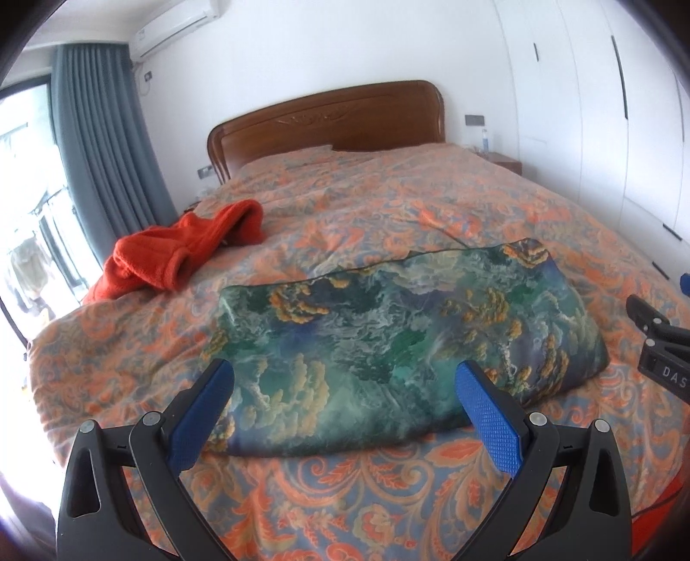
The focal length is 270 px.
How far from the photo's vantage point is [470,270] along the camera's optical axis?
34.6 centimetres

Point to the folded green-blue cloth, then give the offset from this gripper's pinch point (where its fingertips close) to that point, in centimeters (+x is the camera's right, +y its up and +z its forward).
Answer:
(388, 336), offset (5.2, -2.3, 15.8)

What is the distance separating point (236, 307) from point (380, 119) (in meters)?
1.79

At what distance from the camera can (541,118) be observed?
1342mm

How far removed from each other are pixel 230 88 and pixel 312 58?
0.67 meters

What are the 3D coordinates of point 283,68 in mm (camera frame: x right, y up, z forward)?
(-426, 1581, 1442)

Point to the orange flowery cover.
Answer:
[388,207]

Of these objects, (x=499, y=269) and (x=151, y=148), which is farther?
(x=151, y=148)

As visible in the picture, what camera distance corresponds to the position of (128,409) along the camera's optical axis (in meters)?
0.29

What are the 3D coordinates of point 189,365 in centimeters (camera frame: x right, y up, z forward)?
(-24.6, -13.1, 36.6)

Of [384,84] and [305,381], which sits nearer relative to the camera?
[305,381]

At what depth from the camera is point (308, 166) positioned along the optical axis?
145.1 cm

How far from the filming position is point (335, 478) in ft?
0.70

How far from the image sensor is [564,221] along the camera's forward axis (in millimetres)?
514

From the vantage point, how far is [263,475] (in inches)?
8.83

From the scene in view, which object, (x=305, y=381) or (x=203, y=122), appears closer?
(x=305, y=381)

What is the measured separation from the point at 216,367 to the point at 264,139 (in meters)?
2.02

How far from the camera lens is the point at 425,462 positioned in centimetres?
21.1

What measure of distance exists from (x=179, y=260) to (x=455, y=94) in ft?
7.13
